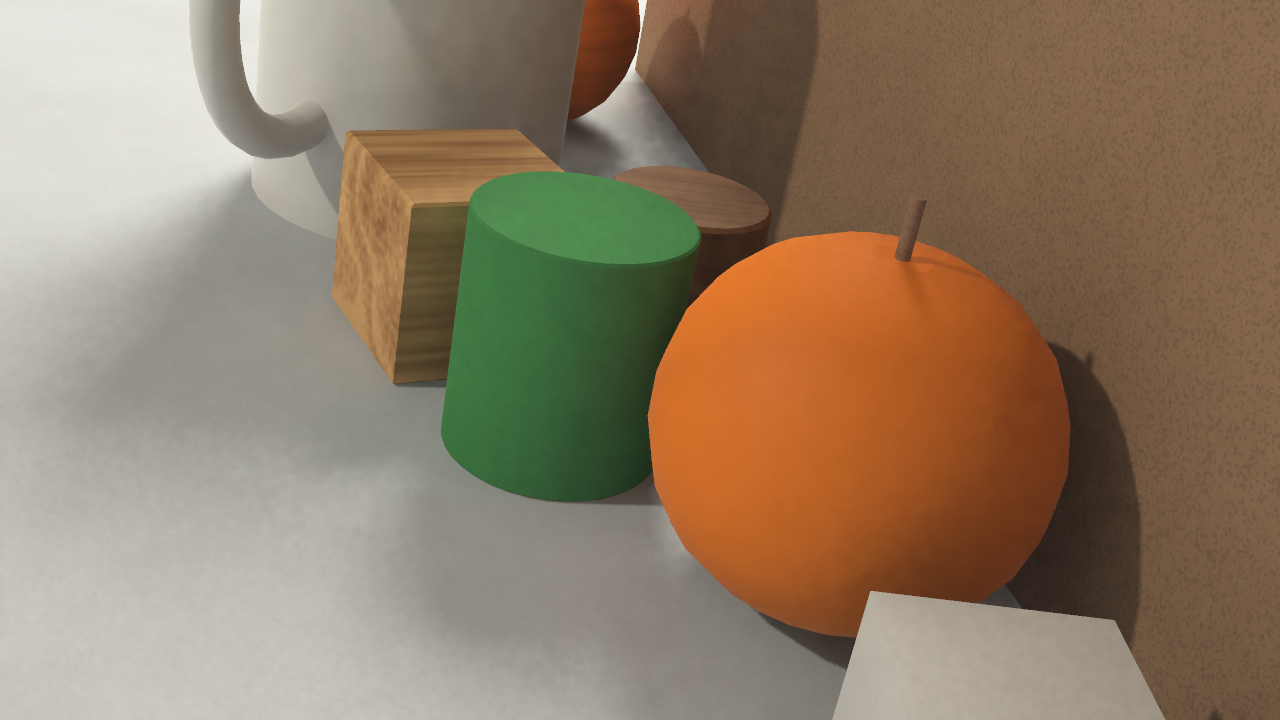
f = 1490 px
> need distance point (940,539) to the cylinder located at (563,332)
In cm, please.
roughly 7.4 centimetres
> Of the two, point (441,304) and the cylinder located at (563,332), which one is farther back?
point (441,304)
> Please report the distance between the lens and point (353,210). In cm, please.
roughly 30.5 centimetres
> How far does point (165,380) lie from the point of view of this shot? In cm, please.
roughly 28.1 centimetres
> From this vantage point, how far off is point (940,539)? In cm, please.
roughly 21.4 centimetres
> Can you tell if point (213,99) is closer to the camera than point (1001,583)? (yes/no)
no
